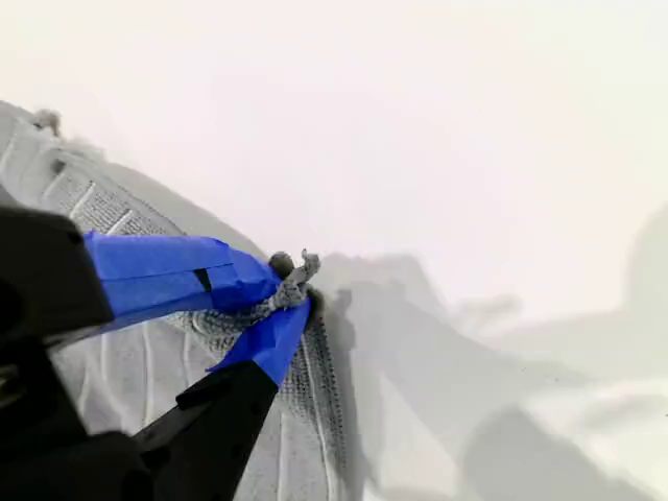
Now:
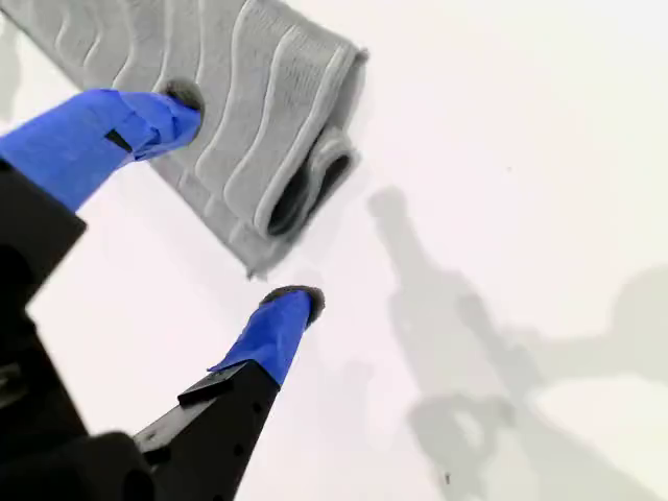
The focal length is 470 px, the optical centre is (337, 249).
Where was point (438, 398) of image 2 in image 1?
out of view
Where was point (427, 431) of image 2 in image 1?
out of view
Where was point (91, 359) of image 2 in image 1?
out of view
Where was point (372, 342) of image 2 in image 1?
out of view
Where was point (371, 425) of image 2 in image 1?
out of view
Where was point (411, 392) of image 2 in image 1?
out of view
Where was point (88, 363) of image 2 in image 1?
out of view
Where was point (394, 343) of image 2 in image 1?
out of view
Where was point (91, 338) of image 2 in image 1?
out of view
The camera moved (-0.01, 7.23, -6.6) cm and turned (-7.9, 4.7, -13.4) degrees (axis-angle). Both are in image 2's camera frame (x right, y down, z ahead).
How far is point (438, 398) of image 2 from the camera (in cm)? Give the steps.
In image 1: out of view, so can't triangulate
Depth by eye ≈ 21.9 cm
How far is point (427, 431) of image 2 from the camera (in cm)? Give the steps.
In image 1: out of view, so can't triangulate
Depth by eye ≈ 22.5 cm
